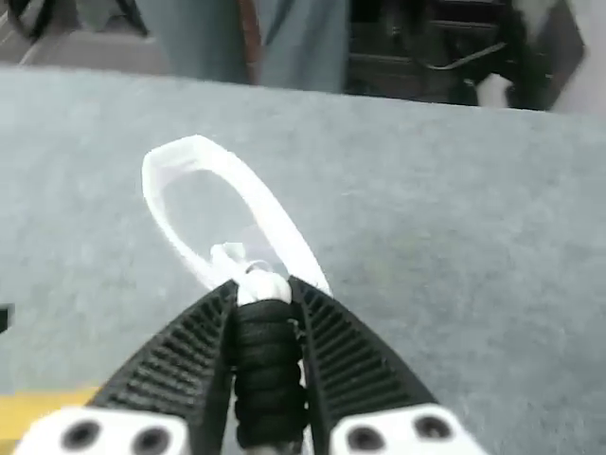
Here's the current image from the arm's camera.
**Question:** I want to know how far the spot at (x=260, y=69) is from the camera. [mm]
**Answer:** About 941 mm.

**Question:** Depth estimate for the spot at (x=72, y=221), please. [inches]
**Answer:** About 16.3 in.

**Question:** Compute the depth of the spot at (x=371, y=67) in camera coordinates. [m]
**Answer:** About 1.346 m.

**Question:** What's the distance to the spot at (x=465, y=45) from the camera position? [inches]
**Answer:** About 53.4 in.

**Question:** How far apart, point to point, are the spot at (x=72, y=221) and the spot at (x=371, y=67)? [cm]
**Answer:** About 114.0 cm.

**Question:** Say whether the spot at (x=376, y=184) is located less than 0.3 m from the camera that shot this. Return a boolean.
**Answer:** False

